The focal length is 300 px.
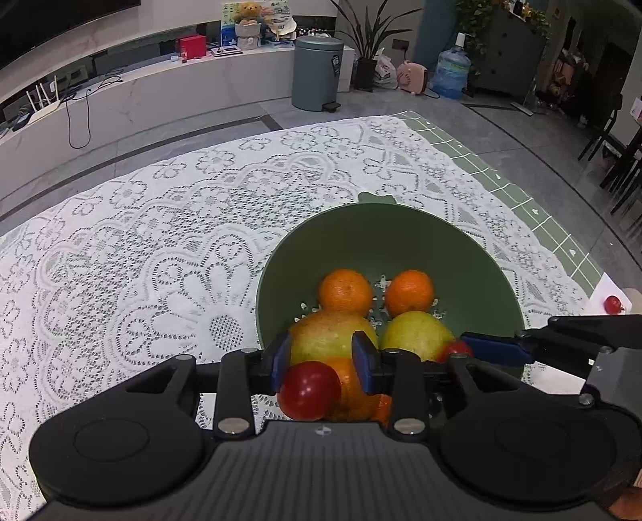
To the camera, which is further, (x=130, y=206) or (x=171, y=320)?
(x=130, y=206)

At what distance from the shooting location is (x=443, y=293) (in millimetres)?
272

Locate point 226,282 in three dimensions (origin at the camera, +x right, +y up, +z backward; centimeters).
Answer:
(-9.4, -1.5, -28.5)

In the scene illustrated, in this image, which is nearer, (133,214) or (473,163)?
(133,214)

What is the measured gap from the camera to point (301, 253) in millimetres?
232

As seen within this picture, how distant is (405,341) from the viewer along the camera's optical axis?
20.3cm

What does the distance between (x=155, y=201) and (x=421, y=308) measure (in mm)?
346

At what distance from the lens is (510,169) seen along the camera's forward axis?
1391 millimetres

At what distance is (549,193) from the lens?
1.322 m

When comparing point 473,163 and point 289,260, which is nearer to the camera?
point 289,260

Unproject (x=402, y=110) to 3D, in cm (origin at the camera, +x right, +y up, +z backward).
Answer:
(49.6, 97.5, -162.9)

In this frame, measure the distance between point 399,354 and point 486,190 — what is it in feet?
1.469

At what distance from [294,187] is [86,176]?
1.283 m

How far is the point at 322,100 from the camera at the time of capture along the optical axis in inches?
56.46

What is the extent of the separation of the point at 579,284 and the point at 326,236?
0.410m

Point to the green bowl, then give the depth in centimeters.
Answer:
(401,237), 26.7 centimeters

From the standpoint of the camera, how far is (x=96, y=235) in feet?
1.000

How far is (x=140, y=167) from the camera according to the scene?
107.6 centimetres
